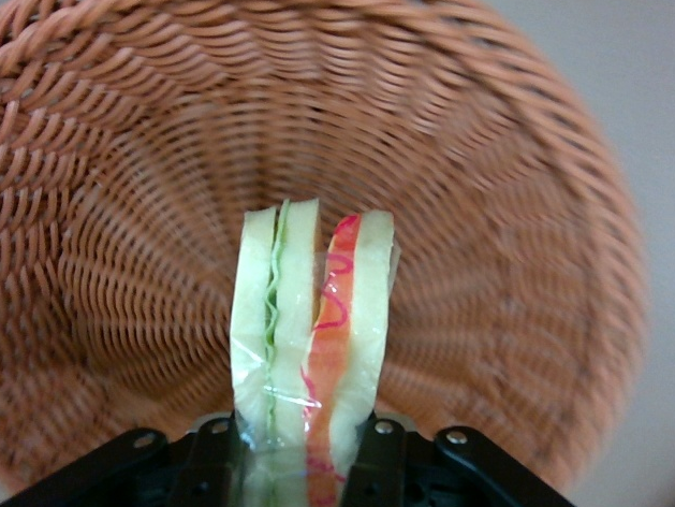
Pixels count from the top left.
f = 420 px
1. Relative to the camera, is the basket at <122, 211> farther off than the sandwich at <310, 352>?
yep
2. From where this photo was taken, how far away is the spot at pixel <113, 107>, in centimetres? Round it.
17 centimetres
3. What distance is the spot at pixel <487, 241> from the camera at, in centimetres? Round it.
19 centimetres
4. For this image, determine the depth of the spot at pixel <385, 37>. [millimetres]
134 millimetres
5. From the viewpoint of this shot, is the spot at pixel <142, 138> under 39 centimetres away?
yep
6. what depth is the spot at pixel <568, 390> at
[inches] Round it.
7 inches
